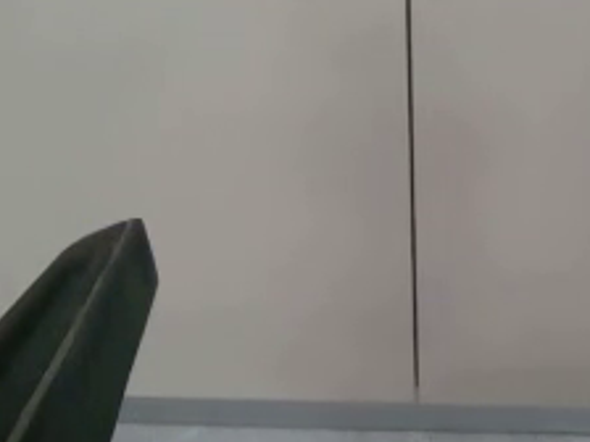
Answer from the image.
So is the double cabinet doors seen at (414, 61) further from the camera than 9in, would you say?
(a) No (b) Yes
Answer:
(b)
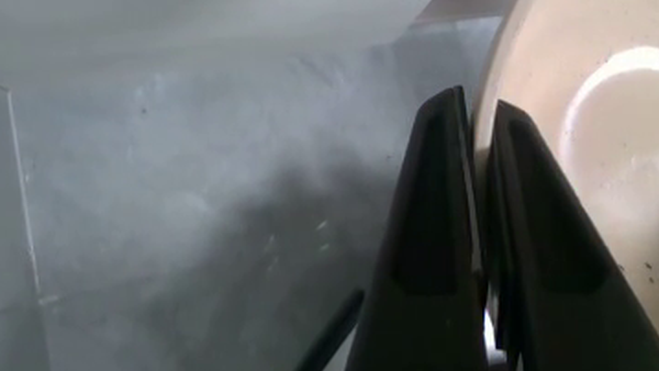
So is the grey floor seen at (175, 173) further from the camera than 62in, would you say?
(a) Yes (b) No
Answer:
(b)
